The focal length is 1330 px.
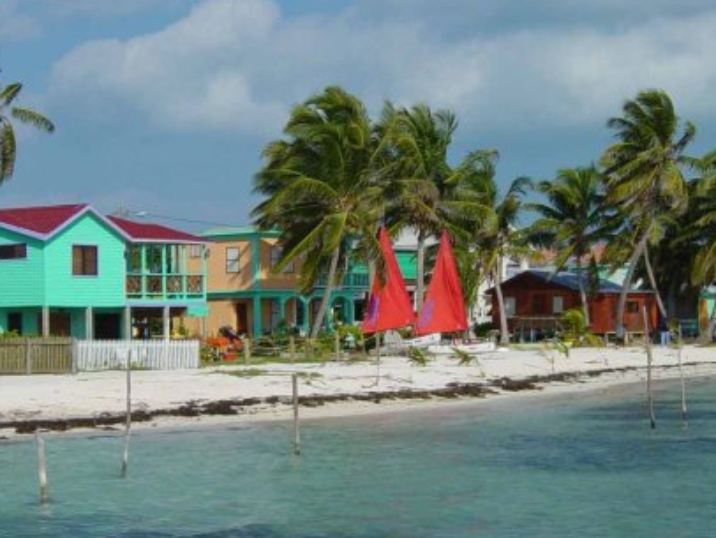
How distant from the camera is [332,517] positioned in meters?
20.4

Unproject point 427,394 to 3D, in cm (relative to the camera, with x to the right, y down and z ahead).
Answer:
(210, 378, 4048)

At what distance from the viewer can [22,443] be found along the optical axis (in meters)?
27.8

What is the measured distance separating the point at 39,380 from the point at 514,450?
45.6ft

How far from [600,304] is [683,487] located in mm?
53936

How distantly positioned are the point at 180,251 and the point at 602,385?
18179 millimetres

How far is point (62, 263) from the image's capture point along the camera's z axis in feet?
165

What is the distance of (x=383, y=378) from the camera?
1654 inches

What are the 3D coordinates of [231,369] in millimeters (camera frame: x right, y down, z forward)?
(-3865, 3081, 40723)

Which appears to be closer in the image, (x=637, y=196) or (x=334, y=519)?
(x=334, y=519)

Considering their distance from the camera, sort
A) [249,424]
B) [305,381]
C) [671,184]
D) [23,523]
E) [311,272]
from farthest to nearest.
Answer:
[671,184]
[311,272]
[305,381]
[249,424]
[23,523]

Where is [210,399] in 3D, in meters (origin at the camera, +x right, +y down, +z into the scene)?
(-3.87, 3.43, 34.88)

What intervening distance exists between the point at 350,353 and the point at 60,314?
12.1 metres

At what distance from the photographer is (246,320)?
64.3m

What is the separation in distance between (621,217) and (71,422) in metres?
45.0

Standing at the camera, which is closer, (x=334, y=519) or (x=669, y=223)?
(x=334, y=519)

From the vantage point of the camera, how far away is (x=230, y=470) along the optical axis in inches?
979

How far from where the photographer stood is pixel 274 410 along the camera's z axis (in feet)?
113

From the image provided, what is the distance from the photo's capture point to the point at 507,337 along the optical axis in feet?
228

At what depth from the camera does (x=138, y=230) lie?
5416cm

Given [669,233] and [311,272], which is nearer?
[311,272]

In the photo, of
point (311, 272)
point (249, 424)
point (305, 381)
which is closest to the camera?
point (249, 424)

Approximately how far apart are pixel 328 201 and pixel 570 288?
27495mm
